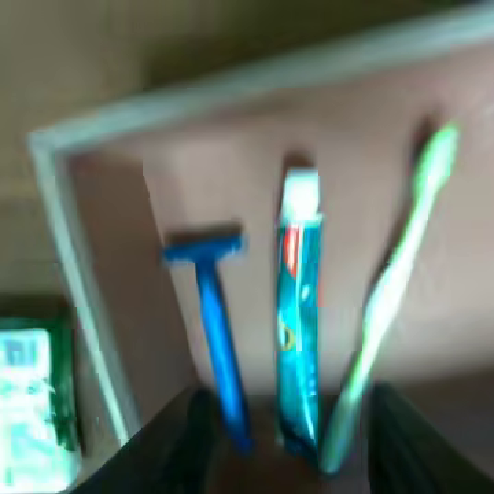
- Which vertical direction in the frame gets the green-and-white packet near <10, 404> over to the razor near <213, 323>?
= up
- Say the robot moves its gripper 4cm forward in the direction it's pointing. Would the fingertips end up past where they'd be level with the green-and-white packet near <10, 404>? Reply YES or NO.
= NO
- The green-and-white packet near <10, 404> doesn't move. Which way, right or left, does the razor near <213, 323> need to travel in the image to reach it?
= left
